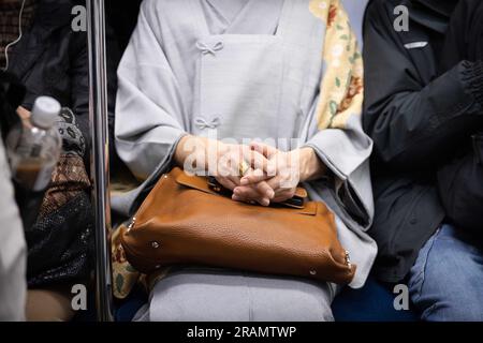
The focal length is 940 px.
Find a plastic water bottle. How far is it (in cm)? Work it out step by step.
Pixel: (34, 155)
Opposite edges: (25, 227), (43, 97)
Apparent size = √((43 − 25)² + (227 − 97)²) = 131 px
Actual size ≈ 17.0 cm
Distance = focal length × actual size / apparent size = 940 × 17.0 / 131 = 122.0 cm
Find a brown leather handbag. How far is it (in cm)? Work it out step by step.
Pixel: (233, 233)
Opposite edges: (132, 220), (347, 252)
Apparent size = √((347 − 132)² + (252 − 220)²) = 217 px
Actual size ≈ 34.0 cm
Distance = focal length × actual size / apparent size = 940 × 34.0 / 217 = 147.3 cm
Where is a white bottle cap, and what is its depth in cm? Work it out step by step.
Pixel: (45, 112)
Opposite edges: (39, 127), (52, 98)
Apparent size = √((52 − 39)² + (127 − 98)²) = 32 px
Actual size ≈ 4.0 cm
Distance = focal length × actual size / apparent size = 940 × 4.0 / 32 = 117.5 cm
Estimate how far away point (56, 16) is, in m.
1.79
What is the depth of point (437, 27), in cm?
177.1
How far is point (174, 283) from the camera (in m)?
1.49
